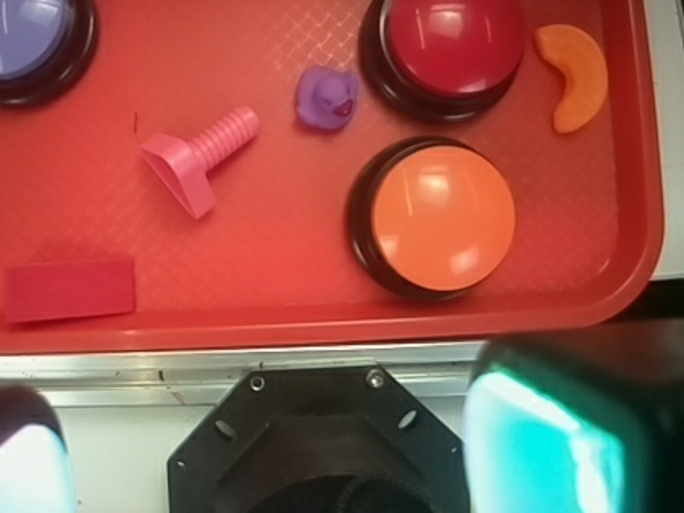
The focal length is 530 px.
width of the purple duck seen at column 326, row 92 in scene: 3.2 cm
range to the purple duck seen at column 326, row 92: 28.2 cm
